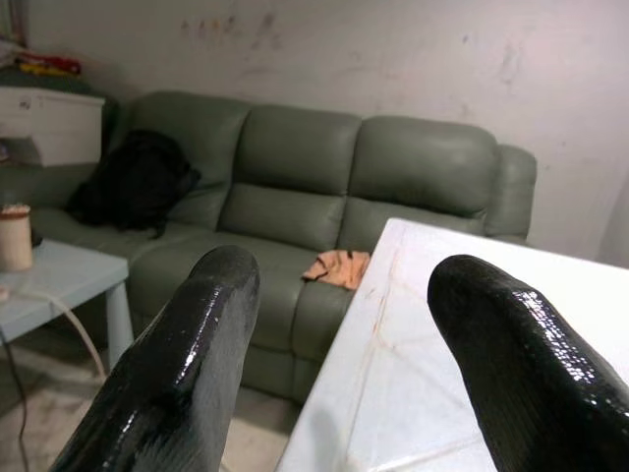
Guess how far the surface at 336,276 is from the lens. ~118.4 centimetres.
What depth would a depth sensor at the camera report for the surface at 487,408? ~7.7 centimetres.
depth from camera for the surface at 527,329 ~6.7 centimetres.
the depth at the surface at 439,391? ~31.7 centimetres.
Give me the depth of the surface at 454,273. ~9.4 centimetres.
